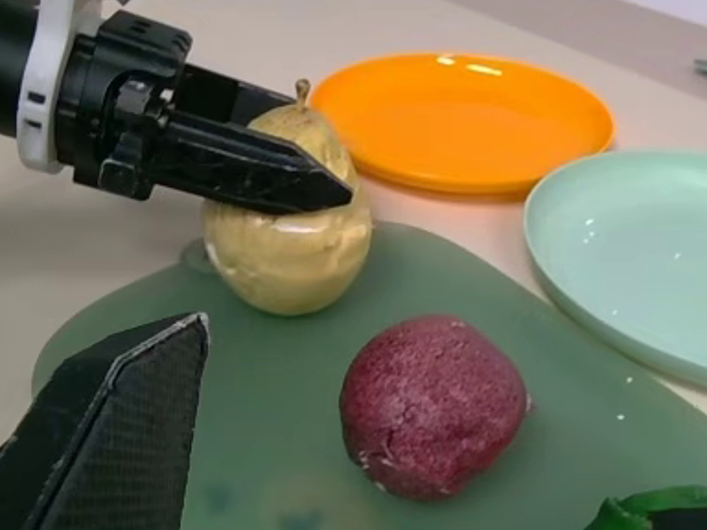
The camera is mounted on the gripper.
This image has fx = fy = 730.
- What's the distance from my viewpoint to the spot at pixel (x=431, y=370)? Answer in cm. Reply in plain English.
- From the lens, the spot at pixel (x=431, y=370) is about 22.5 cm away.
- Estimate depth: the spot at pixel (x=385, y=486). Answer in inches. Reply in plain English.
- The camera is separated from the spot at pixel (x=385, y=486) by 9.1 in.
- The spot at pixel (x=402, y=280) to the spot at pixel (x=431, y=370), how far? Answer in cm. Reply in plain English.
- From the spot at pixel (x=402, y=280) to the spot at pixel (x=431, y=370) it is 12.6 cm.
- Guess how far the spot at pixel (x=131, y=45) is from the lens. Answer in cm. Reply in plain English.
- Measured from the camera, the spot at pixel (x=131, y=45) is 26.4 cm away.
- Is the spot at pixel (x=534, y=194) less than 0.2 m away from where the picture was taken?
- No
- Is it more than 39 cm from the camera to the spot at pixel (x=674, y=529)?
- No
